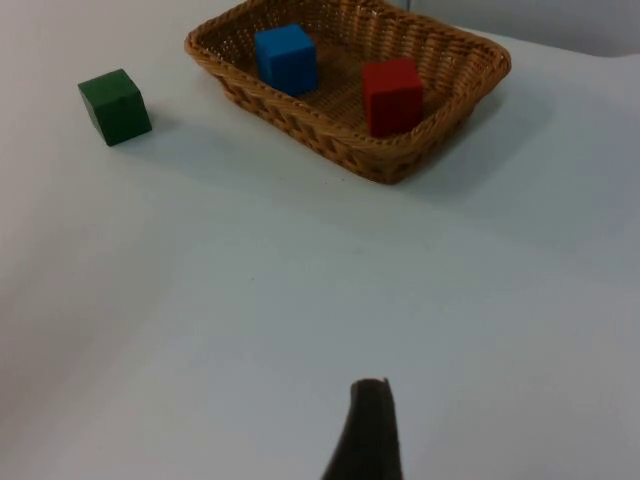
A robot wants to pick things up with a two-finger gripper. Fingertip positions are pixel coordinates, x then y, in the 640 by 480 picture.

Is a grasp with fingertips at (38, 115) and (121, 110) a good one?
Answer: No

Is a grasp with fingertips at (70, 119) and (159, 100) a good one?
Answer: Yes

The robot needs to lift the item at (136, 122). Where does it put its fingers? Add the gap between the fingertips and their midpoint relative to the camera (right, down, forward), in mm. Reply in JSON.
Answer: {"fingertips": [[83, 125], [149, 101]], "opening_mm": 70, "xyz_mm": [-206, -148, 628]}

